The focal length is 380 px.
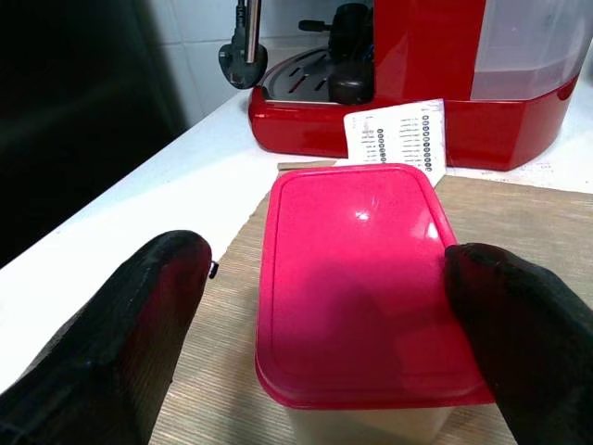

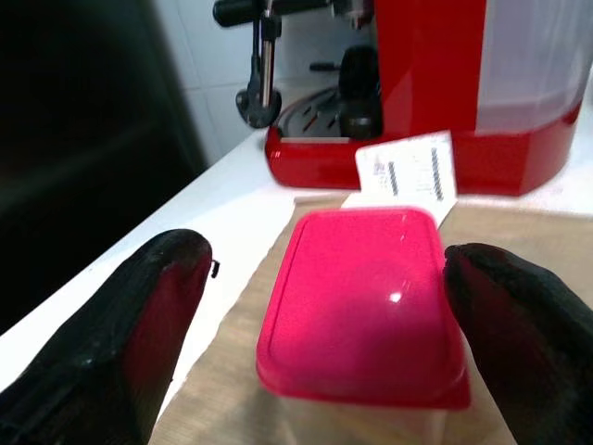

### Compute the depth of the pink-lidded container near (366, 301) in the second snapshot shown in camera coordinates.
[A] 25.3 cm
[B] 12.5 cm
B

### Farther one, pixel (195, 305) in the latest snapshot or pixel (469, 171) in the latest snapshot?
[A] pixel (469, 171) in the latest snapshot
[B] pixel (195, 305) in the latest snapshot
A

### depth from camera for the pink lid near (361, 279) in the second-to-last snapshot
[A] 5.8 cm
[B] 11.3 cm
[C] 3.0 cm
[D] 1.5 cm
B

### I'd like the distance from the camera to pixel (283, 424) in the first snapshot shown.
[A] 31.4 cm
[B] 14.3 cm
B

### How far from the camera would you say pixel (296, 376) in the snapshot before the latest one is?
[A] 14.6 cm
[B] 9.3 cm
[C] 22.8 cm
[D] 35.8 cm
B

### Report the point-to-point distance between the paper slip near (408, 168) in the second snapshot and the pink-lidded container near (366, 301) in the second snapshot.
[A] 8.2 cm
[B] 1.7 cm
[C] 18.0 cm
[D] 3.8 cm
C

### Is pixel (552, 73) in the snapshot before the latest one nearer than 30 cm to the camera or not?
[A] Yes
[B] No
A

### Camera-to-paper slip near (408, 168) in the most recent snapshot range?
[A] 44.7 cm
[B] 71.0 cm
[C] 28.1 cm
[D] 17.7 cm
C

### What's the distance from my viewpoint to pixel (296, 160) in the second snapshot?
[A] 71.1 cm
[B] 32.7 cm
B

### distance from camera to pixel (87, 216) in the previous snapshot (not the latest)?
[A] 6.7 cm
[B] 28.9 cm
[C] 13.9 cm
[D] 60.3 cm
B

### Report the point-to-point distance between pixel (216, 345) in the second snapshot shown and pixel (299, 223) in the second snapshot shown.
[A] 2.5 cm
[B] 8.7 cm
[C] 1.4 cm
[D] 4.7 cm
B

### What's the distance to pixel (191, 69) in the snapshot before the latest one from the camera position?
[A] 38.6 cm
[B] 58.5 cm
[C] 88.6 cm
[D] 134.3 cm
B

